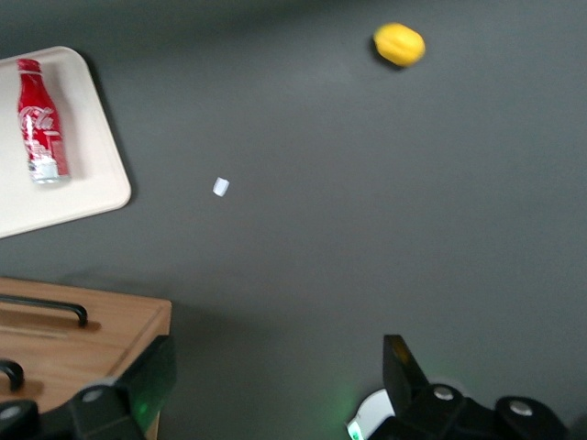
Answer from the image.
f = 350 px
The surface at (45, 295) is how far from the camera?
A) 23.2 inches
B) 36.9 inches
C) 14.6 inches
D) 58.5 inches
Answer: A
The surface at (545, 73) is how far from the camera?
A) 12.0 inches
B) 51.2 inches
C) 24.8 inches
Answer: C
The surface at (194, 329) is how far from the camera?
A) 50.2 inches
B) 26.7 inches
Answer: B
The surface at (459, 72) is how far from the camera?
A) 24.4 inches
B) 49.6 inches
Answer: A
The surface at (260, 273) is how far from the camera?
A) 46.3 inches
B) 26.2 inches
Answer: B
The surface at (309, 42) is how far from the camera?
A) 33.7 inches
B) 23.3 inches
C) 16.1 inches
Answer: B
